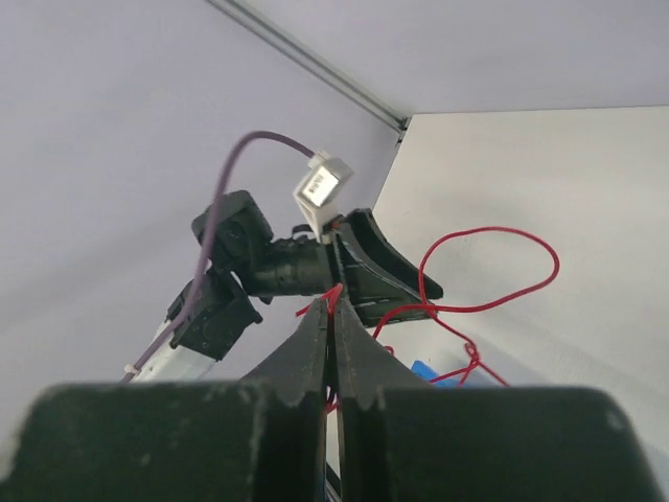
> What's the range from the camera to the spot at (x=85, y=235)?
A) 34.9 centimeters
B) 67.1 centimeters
B
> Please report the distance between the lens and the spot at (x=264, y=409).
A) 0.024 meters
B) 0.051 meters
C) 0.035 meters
C
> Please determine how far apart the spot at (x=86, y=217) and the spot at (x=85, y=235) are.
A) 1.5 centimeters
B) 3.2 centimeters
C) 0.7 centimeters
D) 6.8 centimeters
B
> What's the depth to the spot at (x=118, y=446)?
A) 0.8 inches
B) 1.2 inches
B
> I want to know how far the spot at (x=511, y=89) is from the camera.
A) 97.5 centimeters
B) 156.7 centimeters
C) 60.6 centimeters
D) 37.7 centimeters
C
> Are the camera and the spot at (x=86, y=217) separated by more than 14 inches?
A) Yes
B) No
A
